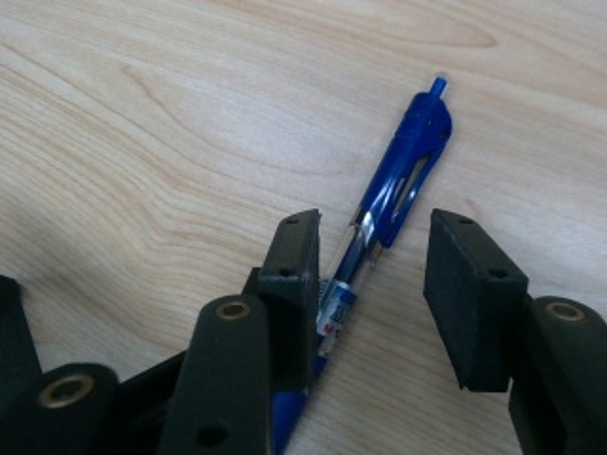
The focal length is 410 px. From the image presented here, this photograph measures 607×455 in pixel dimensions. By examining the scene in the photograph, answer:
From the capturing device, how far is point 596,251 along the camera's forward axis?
0.115 metres

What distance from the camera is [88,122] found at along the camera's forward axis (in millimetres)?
156

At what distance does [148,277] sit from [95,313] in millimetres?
20

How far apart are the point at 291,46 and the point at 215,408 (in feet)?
0.440

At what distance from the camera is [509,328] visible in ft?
0.234

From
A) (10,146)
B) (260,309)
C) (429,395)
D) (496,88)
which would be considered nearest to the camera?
(260,309)

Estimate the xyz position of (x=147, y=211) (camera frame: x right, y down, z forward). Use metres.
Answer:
(-0.052, -0.005, 0.142)

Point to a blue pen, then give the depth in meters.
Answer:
(387, 203), 0.120 meters

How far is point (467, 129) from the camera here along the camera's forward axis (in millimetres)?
132

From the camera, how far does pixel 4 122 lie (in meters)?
0.162

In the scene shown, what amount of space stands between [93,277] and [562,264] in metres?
0.146

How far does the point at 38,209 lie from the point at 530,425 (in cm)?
15.8

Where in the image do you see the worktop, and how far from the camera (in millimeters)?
(120, 122), 154 millimeters

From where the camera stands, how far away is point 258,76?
0.493 ft

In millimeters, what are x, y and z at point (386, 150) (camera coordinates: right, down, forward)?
(26, -24, 127)

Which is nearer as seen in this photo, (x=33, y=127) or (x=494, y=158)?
(x=494, y=158)

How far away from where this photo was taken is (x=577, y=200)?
0.394ft

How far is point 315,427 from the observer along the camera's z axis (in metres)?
0.115

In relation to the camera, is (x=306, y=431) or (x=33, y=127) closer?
(x=306, y=431)
